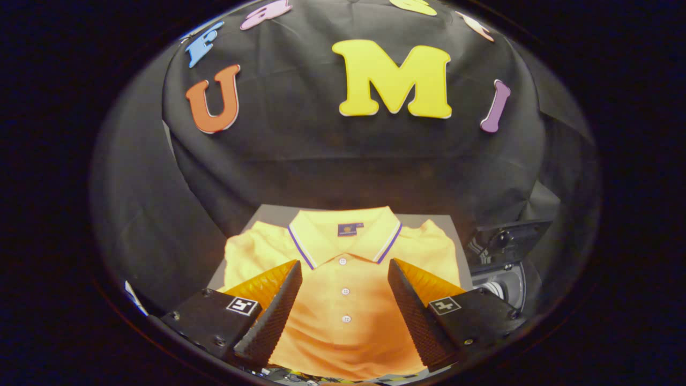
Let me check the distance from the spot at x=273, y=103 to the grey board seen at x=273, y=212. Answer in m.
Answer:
roughly 0.405 m
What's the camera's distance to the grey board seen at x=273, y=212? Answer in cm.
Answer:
roughly 30.7 cm
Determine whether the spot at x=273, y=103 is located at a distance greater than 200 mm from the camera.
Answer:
yep
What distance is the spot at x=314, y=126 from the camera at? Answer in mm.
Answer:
roughly 500 mm
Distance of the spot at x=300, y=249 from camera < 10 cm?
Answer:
nope
